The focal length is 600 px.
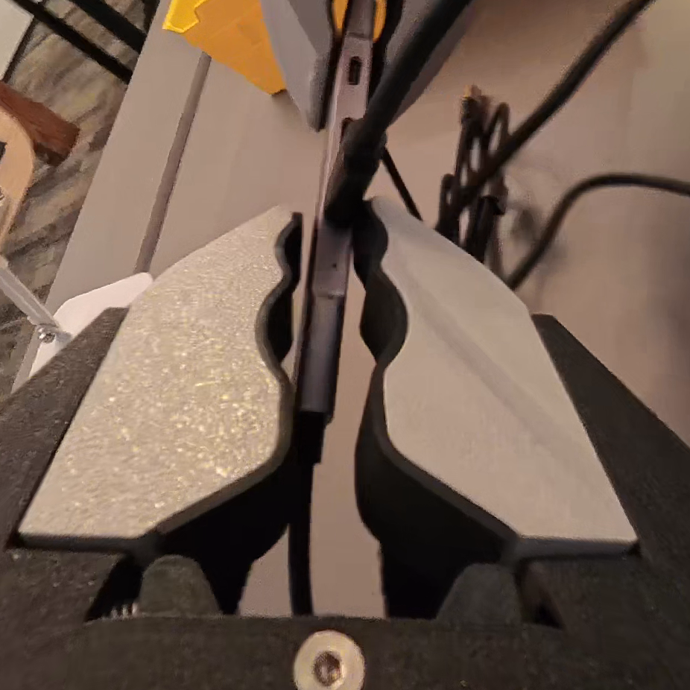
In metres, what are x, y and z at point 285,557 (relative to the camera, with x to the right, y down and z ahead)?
(-0.029, 0.098, 0.307)

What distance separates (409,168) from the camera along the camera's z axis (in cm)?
34.7

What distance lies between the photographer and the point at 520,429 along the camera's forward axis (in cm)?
7.9

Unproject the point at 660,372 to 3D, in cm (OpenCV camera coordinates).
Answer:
(11.7, 0.8, 22.8)

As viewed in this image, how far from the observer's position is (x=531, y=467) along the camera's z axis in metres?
0.075

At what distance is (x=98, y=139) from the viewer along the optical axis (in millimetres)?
2783

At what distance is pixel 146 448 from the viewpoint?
75 mm

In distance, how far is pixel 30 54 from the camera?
4.627 m

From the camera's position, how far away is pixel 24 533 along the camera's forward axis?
0.066m

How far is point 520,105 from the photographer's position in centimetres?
31.2

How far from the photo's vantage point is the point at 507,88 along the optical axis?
32.1 centimetres
